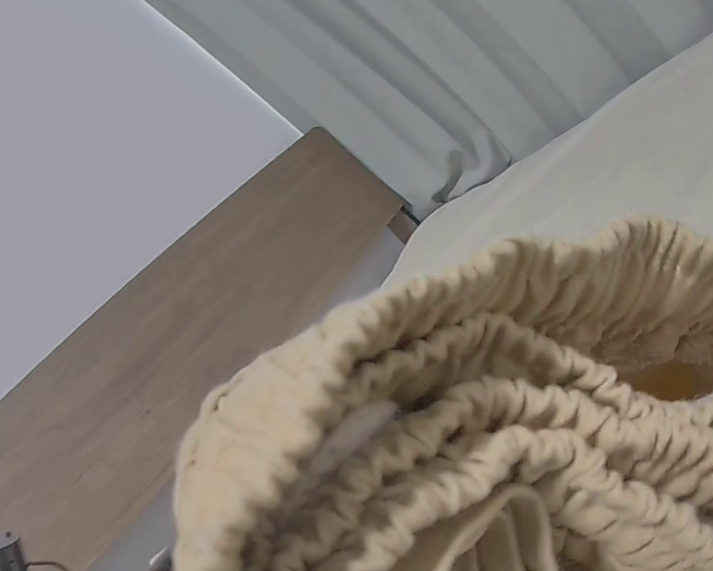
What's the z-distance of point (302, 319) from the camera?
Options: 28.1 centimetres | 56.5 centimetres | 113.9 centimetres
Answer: 113.9 centimetres
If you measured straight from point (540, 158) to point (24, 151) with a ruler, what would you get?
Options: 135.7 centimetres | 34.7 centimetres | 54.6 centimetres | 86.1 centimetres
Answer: 135.7 centimetres
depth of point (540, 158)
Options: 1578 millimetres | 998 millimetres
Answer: 998 millimetres
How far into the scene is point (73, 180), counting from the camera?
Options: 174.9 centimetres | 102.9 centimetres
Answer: 102.9 centimetres
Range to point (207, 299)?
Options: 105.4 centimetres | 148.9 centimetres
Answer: 105.4 centimetres
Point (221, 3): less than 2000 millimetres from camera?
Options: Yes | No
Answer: Yes
